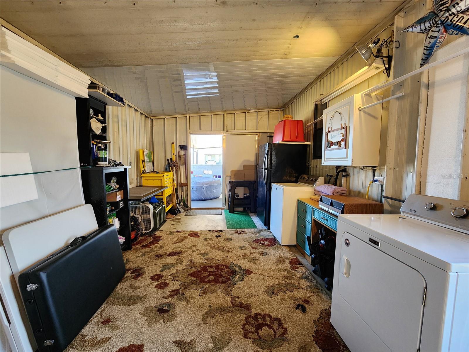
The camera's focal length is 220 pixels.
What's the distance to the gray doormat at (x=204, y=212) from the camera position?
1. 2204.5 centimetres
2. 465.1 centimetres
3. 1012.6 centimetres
2
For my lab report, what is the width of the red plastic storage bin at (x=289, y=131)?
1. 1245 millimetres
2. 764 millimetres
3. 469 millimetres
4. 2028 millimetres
3
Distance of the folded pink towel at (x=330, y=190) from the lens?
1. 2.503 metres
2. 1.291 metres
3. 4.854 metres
1
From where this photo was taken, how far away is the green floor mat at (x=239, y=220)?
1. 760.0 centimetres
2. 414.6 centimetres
2
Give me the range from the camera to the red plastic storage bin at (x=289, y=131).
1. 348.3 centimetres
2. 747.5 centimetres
1
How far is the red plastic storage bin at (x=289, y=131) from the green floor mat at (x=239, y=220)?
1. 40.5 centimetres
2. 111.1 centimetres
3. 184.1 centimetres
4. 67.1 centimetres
3
